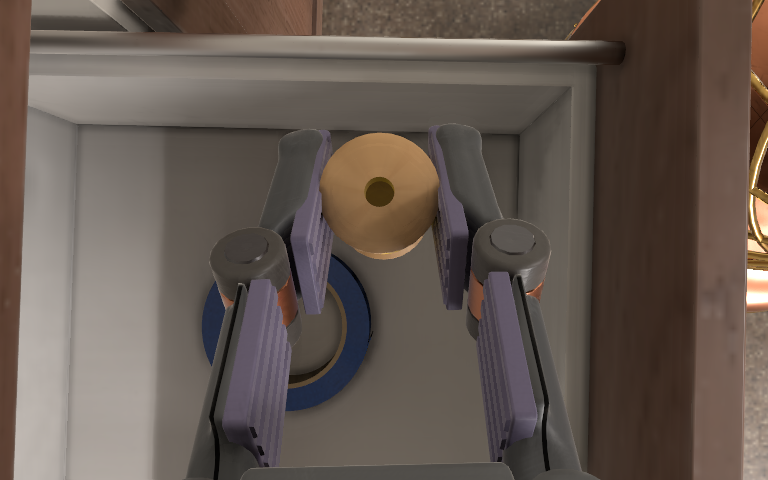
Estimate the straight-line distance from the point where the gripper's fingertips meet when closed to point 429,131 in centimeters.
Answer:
2.1

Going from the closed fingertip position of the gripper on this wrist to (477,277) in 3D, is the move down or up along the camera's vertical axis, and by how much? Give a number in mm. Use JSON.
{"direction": "down", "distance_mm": 18}

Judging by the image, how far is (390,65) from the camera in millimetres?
264

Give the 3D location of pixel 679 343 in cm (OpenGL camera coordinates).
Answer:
(10.0, -3.5, -18.0)

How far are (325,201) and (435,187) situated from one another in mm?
25

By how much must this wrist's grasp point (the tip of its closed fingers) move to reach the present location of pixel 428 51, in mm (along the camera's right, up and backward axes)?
(20, 72, -95)

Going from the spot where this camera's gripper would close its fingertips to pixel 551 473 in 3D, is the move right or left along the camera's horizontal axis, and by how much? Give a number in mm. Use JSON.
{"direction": "right", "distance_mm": 22}

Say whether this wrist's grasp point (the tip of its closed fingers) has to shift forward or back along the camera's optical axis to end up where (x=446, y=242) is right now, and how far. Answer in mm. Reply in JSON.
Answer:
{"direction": "back", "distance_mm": 27}

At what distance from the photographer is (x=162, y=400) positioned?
1.240 ft

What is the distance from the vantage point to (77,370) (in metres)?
0.380

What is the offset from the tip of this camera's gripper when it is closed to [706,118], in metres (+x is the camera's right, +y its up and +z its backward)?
(0.106, 0.029, -0.037)

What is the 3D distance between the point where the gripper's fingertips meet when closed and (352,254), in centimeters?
24.2

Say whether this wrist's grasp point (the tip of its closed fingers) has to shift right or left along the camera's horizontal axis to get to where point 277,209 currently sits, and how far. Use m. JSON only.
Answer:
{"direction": "left", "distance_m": 0.022}

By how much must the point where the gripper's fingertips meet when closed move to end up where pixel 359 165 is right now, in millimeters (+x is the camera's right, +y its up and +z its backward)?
(-5, 6, 15)

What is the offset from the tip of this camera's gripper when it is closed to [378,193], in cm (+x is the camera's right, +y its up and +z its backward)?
(-0.1, 0.0, 1.0)

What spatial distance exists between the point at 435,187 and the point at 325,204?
0.083ft

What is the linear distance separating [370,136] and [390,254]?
0.151 feet

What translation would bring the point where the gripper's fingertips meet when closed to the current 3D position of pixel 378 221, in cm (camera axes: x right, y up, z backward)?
(-0.1, -0.7, 1.6)

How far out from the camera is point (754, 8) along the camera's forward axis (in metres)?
0.485

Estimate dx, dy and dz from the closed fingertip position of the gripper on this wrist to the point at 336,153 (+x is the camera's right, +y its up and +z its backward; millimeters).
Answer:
(-10, 9, 14)
